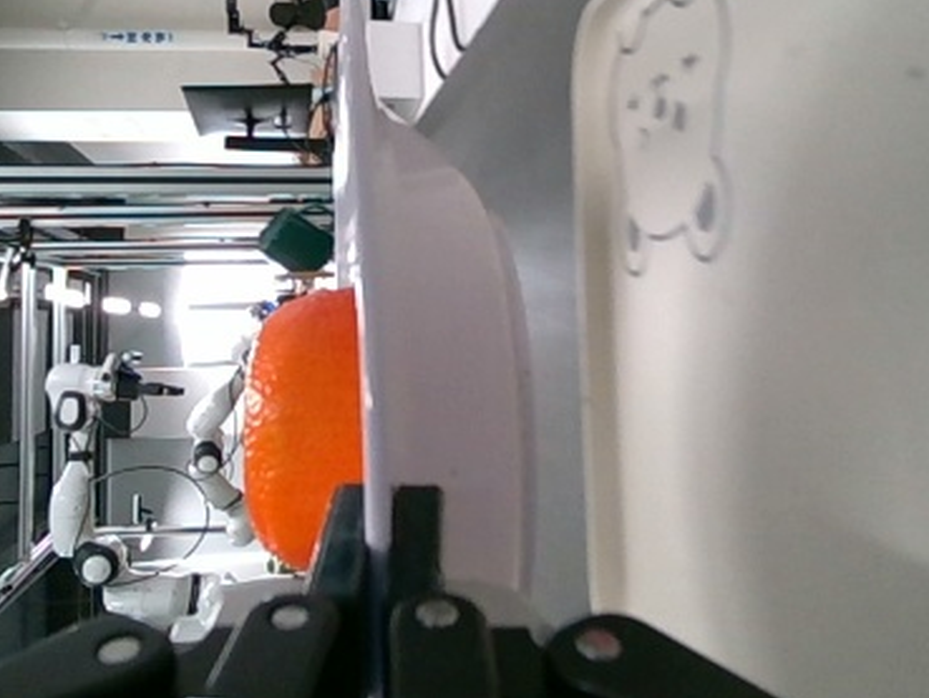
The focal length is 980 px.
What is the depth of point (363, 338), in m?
0.165
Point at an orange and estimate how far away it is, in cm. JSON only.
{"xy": [300, 434], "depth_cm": 19.9}
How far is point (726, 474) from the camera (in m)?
0.283
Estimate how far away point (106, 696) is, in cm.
10.3
